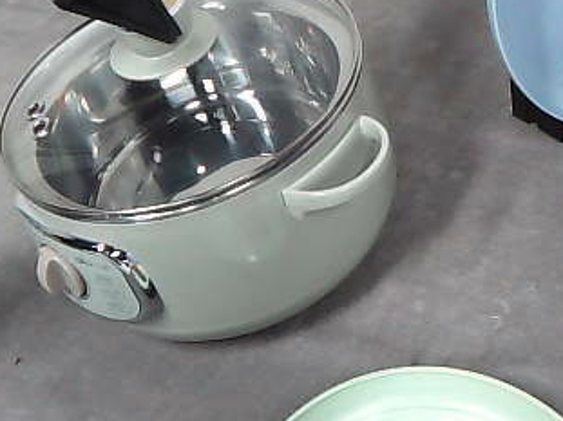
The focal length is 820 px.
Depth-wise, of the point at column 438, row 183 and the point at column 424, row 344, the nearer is the point at column 424, row 344.
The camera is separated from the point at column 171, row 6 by 481 mm.
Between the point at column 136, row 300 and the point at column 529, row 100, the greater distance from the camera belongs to the point at column 529, row 100.
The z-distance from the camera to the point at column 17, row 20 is 932 mm.
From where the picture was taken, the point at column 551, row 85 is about 559 mm away.
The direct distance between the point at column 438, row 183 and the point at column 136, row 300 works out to 239 mm.
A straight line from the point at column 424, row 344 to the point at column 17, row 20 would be 652 mm long.
